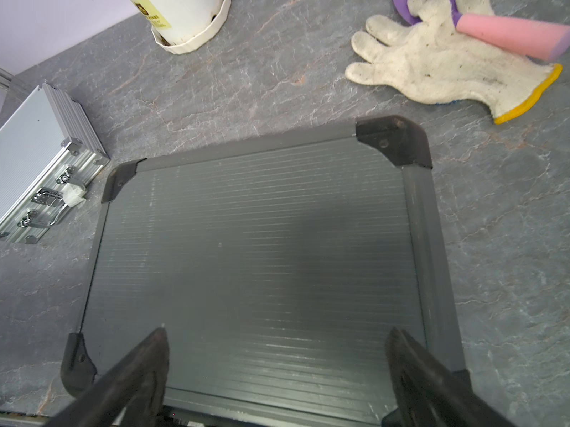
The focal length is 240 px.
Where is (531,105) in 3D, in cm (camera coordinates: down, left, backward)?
(-9.8, -23.8, -23.8)

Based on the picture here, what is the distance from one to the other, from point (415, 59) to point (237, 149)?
0.772 feet

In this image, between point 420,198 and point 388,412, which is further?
point 420,198

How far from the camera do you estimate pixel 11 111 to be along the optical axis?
57.3 cm

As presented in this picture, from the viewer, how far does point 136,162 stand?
0.247 metres

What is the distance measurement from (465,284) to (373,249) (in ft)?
0.444

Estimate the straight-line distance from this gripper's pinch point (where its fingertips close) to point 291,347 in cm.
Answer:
7.3

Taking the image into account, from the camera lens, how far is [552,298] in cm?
21.1

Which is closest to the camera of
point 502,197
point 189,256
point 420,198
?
point 420,198

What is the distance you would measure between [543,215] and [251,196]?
0.264 meters

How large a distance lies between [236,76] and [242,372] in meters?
0.376

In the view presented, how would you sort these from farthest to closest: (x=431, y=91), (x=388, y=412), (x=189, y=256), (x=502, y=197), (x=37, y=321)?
(x=37, y=321)
(x=431, y=91)
(x=502, y=197)
(x=189, y=256)
(x=388, y=412)

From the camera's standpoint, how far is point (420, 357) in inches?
3.07

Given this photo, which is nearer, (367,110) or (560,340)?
(560,340)

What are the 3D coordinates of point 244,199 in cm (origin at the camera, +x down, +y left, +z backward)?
(-1.1, 3.4, -20.0)

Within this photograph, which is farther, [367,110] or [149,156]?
[149,156]

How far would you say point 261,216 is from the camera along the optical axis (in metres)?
0.191

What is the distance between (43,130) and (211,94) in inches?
11.64

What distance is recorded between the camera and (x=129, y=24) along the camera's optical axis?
1.677 feet

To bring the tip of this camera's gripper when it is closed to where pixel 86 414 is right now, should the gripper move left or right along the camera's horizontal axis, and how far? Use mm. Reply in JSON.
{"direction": "left", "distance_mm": 46}

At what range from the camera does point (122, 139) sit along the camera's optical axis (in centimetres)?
42.0

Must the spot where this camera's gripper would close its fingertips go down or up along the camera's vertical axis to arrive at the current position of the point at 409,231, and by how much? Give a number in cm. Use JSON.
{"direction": "up", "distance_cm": 3.8}

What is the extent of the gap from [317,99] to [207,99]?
0.184m

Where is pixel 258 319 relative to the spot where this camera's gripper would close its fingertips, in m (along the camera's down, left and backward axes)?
(0.022, 0.016, -0.075)

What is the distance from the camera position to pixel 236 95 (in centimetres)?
36.6

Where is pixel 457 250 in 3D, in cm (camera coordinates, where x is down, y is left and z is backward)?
(3.3, -16.6, -23.8)

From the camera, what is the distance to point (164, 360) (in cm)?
9.4
